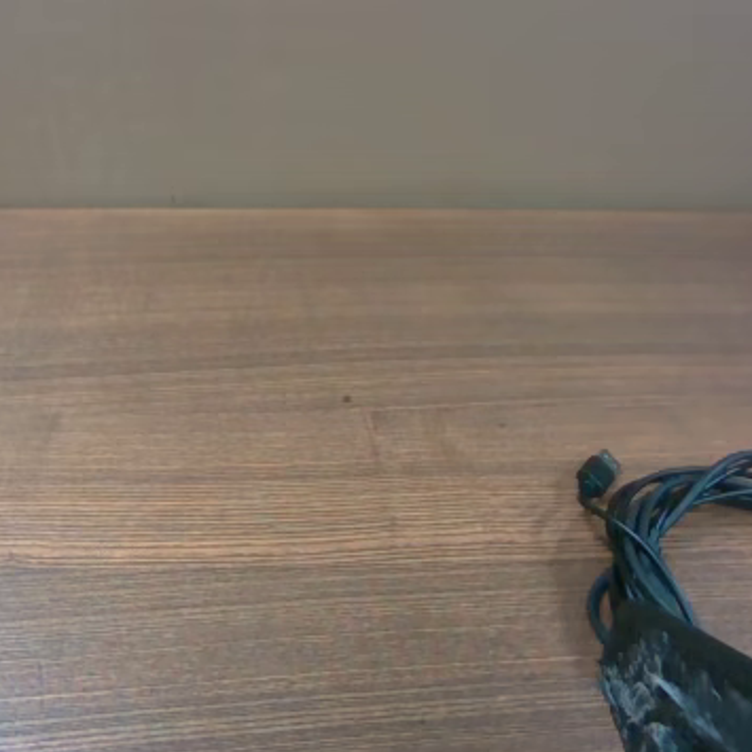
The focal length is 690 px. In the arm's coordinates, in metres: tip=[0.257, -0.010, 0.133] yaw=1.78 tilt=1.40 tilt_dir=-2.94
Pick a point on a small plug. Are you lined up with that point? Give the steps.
Small plug: at (598, 469)
Where the gripper would land if lowered straight down: below the image
Error right in the image: about 0.150 m
Error up in the image: about 0.183 m
Image right, in the arm's axes = (cos(yaw), sin(yaw)) = (cos(1.78), sin(1.78)) = (-0.208, 0.978)
Image up, in the arm's axes = (-sin(yaw), cos(yaw)) = (-0.978, -0.208)
Move = error right * image right + error up * image up = 0.150 * (-0.208, 0.978) + 0.183 * (-0.978, -0.208) = (-0.210, 0.109) m
Target = tip + move = (0.257, -0.010) + (-0.210, 0.109) = (0.047, 0.099) m
Distance to move = sqrt((-0.210)^2 + 0.109^2) = 0.237 m
Lined up (within 0.02 m)? 0.237 >= 0.02, so no
